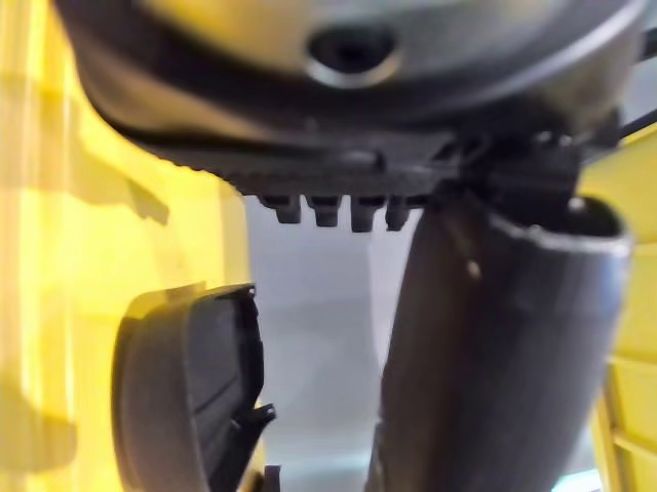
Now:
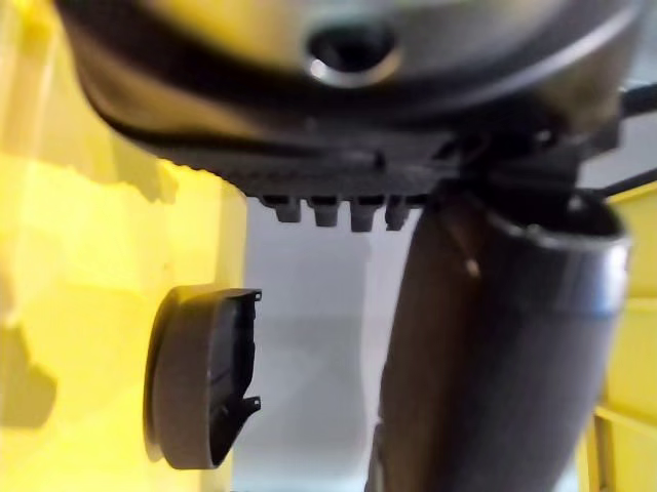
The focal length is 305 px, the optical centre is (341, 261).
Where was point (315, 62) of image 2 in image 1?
moved
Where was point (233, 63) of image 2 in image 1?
on the gripper
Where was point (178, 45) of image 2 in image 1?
on the gripper
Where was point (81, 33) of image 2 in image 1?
on the gripper
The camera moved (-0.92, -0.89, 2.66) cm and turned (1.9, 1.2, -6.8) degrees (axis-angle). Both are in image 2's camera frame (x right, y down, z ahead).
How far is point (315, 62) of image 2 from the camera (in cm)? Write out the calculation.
Match in image 1: it moved, so can't triangulate
Estimated depth ~ 4.2 cm
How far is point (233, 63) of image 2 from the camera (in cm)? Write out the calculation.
Match in image 1: it moves with the camera, so can't triangulate
Estimated depth ~ 4.1 cm
